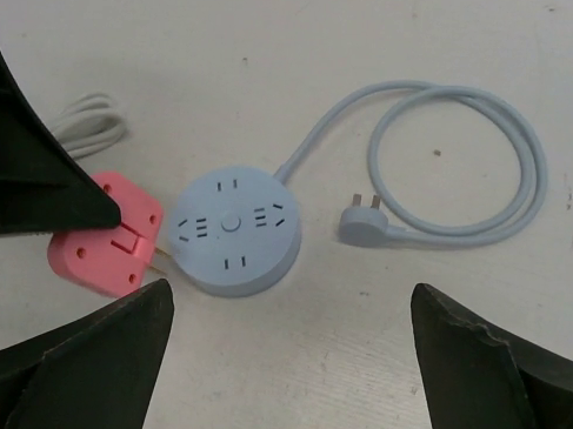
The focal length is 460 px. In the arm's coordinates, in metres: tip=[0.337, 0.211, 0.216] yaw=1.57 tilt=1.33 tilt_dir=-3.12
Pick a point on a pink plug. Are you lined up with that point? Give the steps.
Pink plug: pixel (110, 260)
Where the gripper would land if lowered straight down: (323, 385)
Gap right in the picture ≈ -0.114 m
Gap up in the picture ≈ 0.052 m
Picture right, in the arm's axes = (cos(yaw), sin(yaw)) = (cos(1.57), sin(1.57)) = (0.001, 1.000)
Picture up, in the arm's axes = (-sin(yaw), cos(yaw)) = (-1.000, 0.001)
Move = gap right × picture right + gap up × picture up = -0.114 × (0.001, 1.000) + 0.052 × (-1.000, 0.001) = (-0.052, -0.114) m
Target = tip + move = (0.337, 0.211) + (-0.052, -0.114) = (0.285, 0.097) m
Length of the move = √((-0.052)² + (-0.114)²) = 0.125 m
Lined up (within 0.02 m)? 0.125 ≥ 0.02, so no
